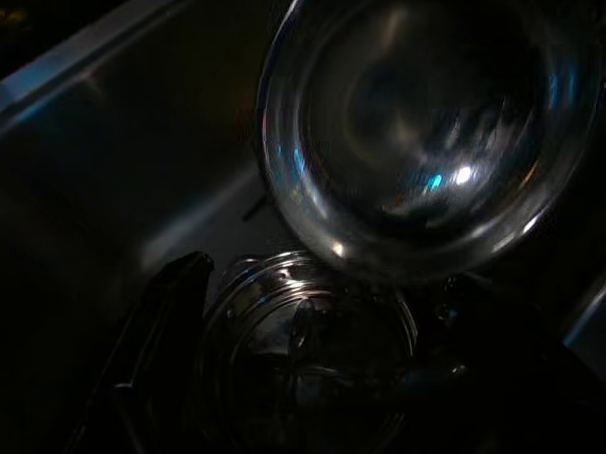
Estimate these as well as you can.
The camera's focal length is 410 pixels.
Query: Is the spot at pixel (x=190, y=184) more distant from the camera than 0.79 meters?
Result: No
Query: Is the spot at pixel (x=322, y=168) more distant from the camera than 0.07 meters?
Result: Yes
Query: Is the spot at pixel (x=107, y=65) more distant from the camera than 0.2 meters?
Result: Yes
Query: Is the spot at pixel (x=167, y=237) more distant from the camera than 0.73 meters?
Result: No
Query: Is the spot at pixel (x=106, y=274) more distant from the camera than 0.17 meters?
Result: Yes
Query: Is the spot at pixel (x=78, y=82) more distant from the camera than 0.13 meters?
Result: Yes
